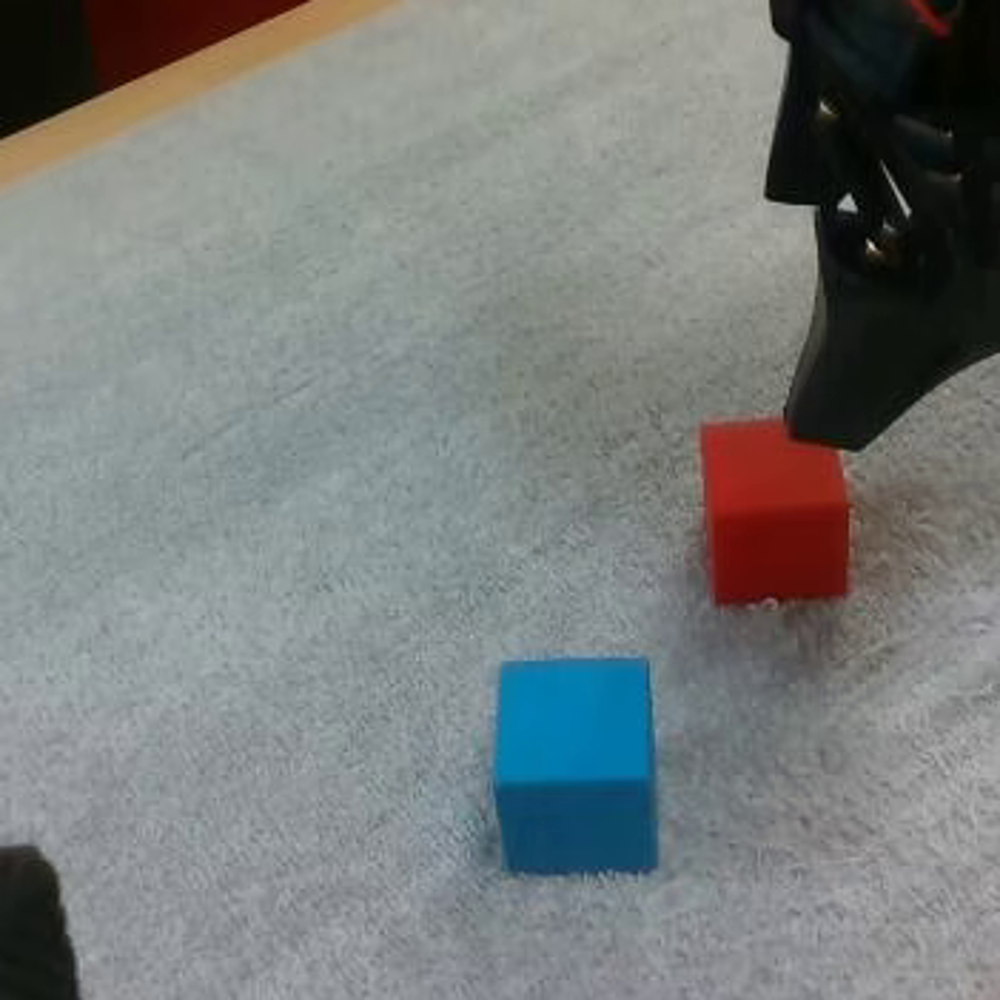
Q1. To tow the red cube at x=776, y=497 closer to the centre of the photo, which side of it should the rope be tied to, left or right?
A1. Left.

Q2. If this photo is mirrored horizontally, which side of the red cube at x=776, y=497 will the blue cube at x=574, y=719 be on, left or right?
A2. Right.

Q3. With a gradient filter shading the lower part of the frame, which of the red cube at x=776, y=497 or the blue cube at x=574, y=719 receives heavier shading?
A3. The blue cube.

